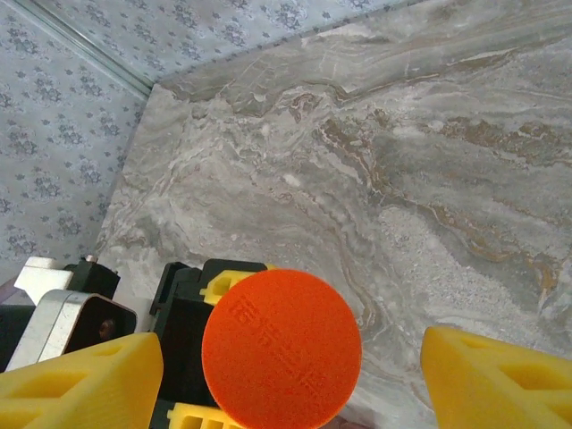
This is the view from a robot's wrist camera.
Someone ordered these by distance from the lens, farthest first: the marble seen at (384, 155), then the orange cap seen at (282, 341). Is that wrong or correct?
Answer:
Correct.
As a diptych made by cutting this image in two, which panel omits the marble, left or right?
Answer:
Left.
Sweeping a sheet leftward across the whole view, which ends up covered last: the orange cap seen at (282, 341) or the marble?
Answer:
The orange cap.
If the marble and the orange cap seen at (282, 341) were towed in a line straight toward the camera, would the marble be in front?
Answer:
No.
